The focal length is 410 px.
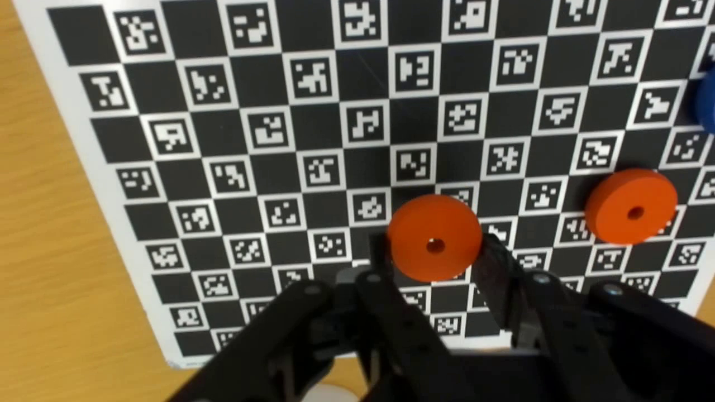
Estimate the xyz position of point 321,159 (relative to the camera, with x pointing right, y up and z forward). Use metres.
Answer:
(-0.016, 0.019, 0.176)

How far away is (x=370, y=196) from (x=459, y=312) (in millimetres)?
89

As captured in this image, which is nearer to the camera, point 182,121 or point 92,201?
point 182,121

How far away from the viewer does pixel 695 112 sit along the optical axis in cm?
16.9

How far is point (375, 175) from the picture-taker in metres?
0.18

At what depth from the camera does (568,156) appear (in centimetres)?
17.9

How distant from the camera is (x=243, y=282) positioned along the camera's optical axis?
0.21 m

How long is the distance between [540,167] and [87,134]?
0.19m

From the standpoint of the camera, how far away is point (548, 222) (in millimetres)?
196

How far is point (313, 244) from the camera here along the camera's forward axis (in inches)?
7.76

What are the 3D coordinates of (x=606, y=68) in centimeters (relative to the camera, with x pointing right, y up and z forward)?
(9.7, 5.3, 16.1)

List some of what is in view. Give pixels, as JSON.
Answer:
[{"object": "red-orange ring", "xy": [432, 262]}]

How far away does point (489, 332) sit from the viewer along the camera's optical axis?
0.23m

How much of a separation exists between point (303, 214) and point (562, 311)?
118 millimetres

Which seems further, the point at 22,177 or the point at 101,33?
the point at 22,177

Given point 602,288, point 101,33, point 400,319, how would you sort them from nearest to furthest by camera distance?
point 400,319, point 602,288, point 101,33

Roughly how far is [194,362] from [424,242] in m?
0.16

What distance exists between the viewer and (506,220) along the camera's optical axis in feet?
0.64
